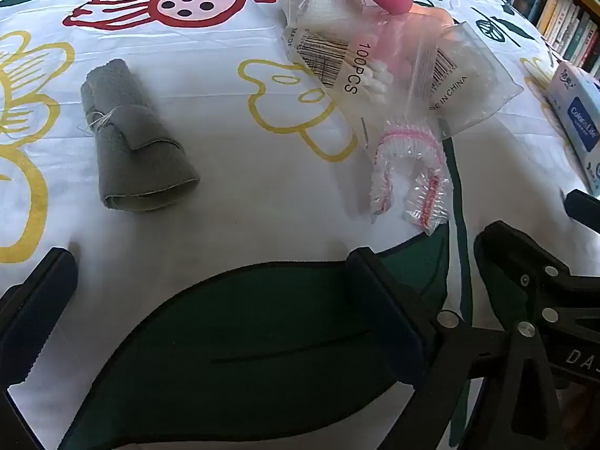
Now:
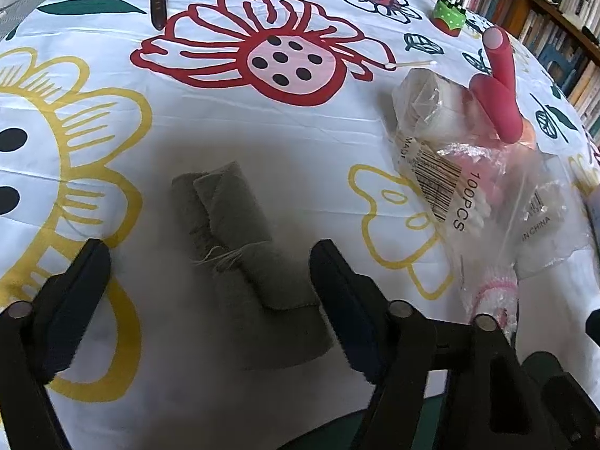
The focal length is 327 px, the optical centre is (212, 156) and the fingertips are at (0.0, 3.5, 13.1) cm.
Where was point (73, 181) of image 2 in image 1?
[12, 108]
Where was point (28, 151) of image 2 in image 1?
out of view
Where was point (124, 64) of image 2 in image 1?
[57, 27]
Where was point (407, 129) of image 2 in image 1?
[293, 23]
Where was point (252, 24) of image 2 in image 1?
out of view
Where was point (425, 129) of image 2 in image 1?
[301, 15]
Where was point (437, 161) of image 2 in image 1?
[321, 40]
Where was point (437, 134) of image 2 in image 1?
[314, 16]
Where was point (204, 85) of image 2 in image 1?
[118, 28]
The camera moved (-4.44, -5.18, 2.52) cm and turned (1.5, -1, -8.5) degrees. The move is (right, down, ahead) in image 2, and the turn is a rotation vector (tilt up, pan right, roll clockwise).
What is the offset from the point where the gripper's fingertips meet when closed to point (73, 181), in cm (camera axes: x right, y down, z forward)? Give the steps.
In image 1: (12, 108)
Lens distortion: too large to triangulate
Depth ≈ 14.1 cm
Right of the camera ≈ -6.4 cm
Down from the camera ≈ 1.1 cm
From the fingertips = (right, down, depth) - fingertips = (-6.4, 1.1, 14.1) - (0.0, 3.5, 13.1) = (-6.4, -2.4, 1.0) cm
Is that point where the fingertips would close? no
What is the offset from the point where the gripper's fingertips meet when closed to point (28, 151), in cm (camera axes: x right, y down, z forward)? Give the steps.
In image 1: out of view, so can't triangulate
Depth ≈ 14.9 cm
Right of the camera ≈ -9.5 cm
Down from the camera ≈ -0.3 cm
From the fingertips = (right, down, depth) - fingertips = (-9.5, -0.3, 14.9) - (0.0, 3.5, 13.1) = (-9.5, -3.8, 1.8) cm
Is that point where the fingertips would close? no
